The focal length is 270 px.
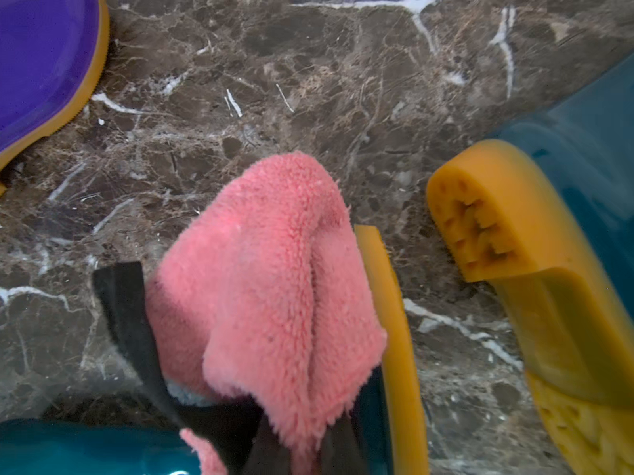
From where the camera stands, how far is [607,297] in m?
0.12

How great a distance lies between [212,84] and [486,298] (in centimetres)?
25.5

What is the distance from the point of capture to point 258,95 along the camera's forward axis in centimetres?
21.3

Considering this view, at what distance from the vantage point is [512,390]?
0.568 ft

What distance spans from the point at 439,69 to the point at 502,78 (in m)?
0.04

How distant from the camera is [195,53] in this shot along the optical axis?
22.2 cm

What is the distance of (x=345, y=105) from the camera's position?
20.6 centimetres

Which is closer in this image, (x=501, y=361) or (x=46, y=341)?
(x=501, y=361)

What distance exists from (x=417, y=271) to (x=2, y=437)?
0.940 feet

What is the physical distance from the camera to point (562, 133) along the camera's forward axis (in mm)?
146

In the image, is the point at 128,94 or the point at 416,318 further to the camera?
the point at 128,94

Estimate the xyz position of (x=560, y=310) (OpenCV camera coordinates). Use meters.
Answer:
(0.113, 0.032, 0.130)

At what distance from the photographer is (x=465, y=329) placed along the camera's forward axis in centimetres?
17.9

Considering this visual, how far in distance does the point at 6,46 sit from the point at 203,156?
15.2cm

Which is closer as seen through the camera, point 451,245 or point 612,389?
point 612,389

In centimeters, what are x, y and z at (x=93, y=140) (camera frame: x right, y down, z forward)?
(-19.3, -7.8, 21.9)

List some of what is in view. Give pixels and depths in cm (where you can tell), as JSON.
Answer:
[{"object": "fluffy pink cloth", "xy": [267, 288]}, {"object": "purple boot", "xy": [0, 82], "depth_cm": 18.1}]

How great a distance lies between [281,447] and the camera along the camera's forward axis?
62 mm
